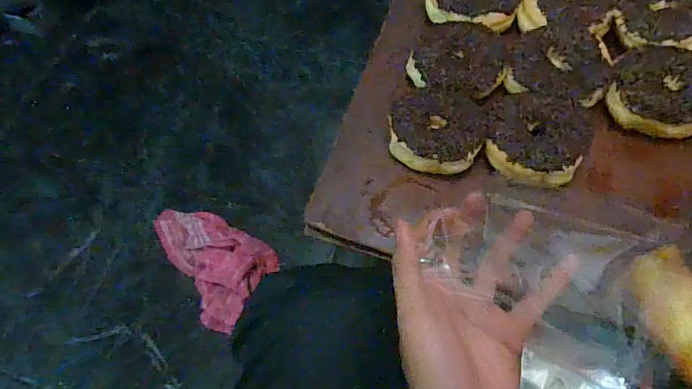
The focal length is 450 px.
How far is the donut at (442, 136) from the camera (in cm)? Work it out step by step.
Endpoints: (389, 130), (486, 130)
True size ≈ 9.3 cm
Size in the image = 486 - 389 = 97 px
Distance = focal length × true size / size in the image = 450 × 9.3 / 97 = 43.1 cm
